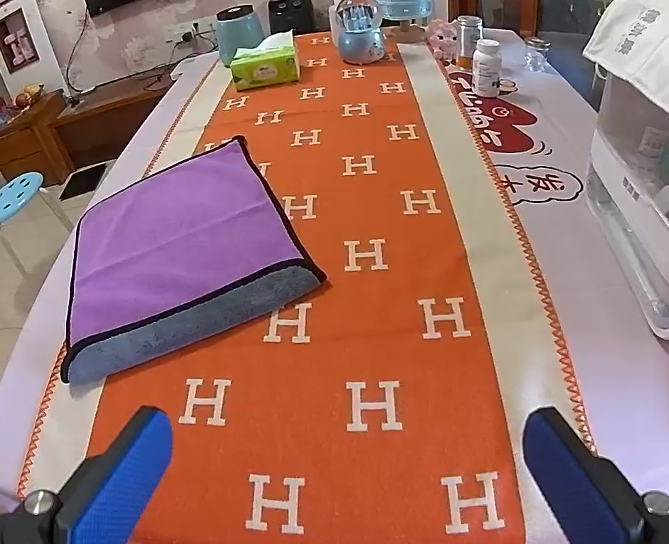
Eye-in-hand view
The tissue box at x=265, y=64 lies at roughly 80.5 cm from the camera.
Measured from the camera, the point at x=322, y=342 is 40.3 cm away.
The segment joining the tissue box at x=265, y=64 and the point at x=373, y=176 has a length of 41.9 cm.
